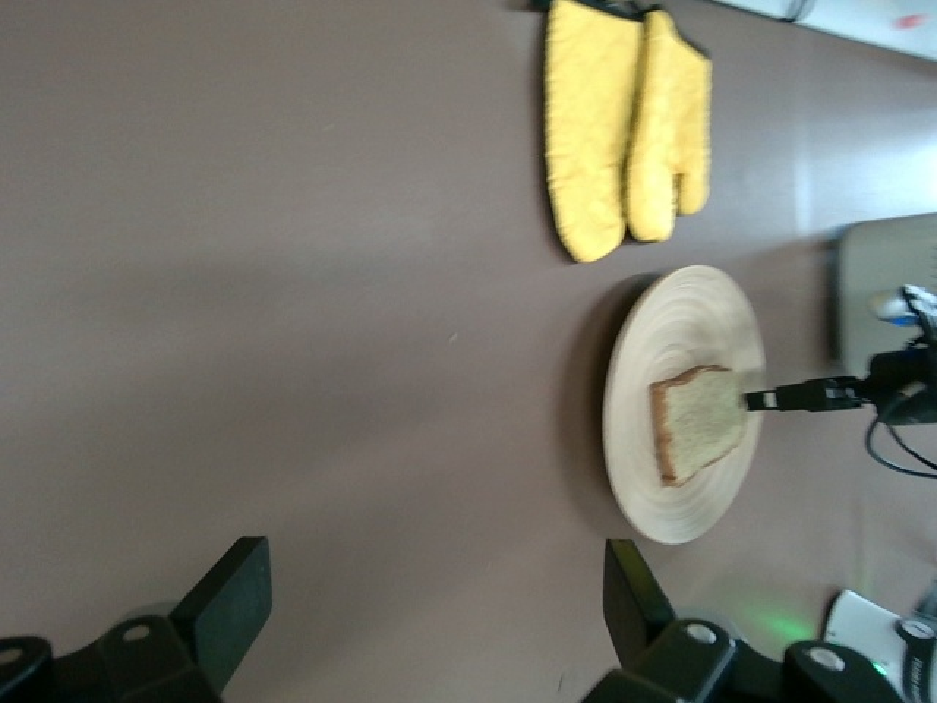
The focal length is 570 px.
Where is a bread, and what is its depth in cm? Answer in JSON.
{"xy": [697, 413], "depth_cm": 64.1}
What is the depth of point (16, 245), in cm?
28.9
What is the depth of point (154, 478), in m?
0.33
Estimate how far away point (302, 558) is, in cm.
39.2
